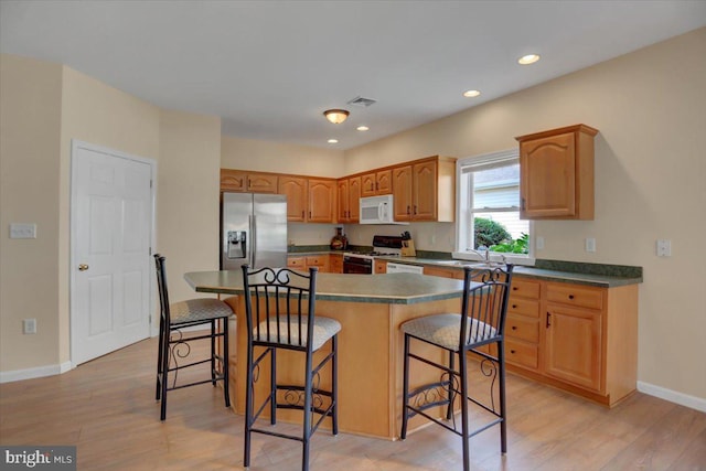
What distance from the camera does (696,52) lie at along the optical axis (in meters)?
2.68

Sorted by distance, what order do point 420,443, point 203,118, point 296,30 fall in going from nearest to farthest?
point 420,443, point 296,30, point 203,118

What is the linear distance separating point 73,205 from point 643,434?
478cm

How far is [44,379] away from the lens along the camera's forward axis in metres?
3.14

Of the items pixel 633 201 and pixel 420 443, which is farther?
pixel 633 201

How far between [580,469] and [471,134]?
3.40 metres

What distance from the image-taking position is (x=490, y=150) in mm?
4129

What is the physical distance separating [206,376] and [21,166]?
7.77 ft

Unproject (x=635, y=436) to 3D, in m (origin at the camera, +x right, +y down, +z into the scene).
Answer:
(1.76, 1.25, 2.32)

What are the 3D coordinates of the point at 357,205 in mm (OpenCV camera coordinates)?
(78, -469, 5863)

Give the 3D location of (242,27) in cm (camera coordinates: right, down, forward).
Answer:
(-79, -149, 266)

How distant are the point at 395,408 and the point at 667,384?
2.19 metres

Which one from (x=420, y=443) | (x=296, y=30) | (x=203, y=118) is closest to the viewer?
(x=420, y=443)

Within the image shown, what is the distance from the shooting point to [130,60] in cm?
320

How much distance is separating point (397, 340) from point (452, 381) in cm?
52

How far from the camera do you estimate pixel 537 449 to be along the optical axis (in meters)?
2.17

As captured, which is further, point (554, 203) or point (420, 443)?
point (554, 203)

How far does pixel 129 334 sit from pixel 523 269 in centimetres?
415

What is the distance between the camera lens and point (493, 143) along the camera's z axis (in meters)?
4.09

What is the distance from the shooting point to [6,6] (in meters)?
2.45

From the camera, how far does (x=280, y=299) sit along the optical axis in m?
2.34

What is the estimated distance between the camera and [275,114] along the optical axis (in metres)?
4.62

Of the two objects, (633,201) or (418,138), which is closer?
(633,201)
